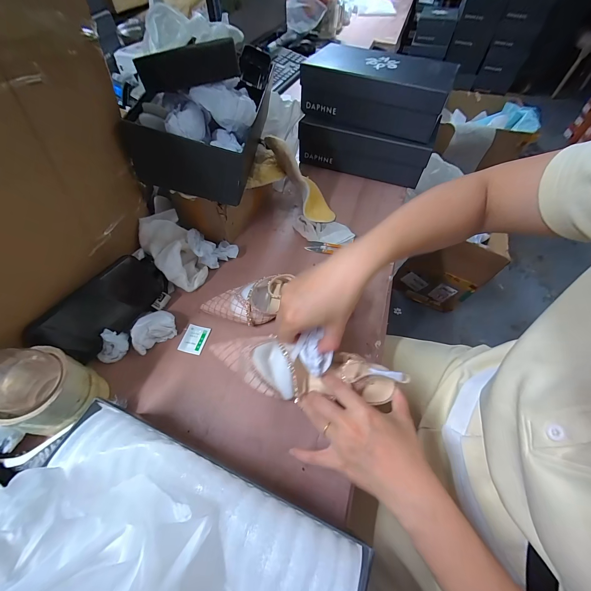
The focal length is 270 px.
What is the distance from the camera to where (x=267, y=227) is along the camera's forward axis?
22.34 inches

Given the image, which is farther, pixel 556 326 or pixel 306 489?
pixel 306 489

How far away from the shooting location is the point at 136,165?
39.8cm

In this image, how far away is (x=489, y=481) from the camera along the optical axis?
31.2 centimetres

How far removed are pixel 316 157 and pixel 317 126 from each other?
0.073 metres

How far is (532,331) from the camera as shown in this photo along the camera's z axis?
257 millimetres

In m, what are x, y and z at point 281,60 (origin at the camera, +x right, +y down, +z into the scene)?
(-0.050, -0.849, 0.985)

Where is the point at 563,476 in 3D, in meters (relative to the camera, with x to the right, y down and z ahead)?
(0.203, 0.137, 0.207)

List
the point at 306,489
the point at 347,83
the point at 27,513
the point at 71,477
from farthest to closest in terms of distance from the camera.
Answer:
1. the point at 347,83
2. the point at 306,489
3. the point at 71,477
4. the point at 27,513

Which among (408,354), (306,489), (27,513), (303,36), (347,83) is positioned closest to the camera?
(27,513)

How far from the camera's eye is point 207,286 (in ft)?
1.574

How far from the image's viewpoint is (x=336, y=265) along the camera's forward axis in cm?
27.7

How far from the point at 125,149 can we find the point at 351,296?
36.8 centimetres

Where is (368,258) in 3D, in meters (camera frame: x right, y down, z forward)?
(0.074, -0.038, 0.277)

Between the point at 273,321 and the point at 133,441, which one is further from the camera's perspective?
the point at 273,321

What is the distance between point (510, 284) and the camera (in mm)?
1369

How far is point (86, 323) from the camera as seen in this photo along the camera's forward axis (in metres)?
0.819

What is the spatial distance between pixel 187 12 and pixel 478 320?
1.587 meters

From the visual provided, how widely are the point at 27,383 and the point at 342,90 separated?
688 mm

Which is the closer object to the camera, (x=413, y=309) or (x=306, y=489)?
(x=306, y=489)

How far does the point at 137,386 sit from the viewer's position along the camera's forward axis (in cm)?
37.3

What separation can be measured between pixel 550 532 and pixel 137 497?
12.84 inches

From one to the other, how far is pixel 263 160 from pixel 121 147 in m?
0.221
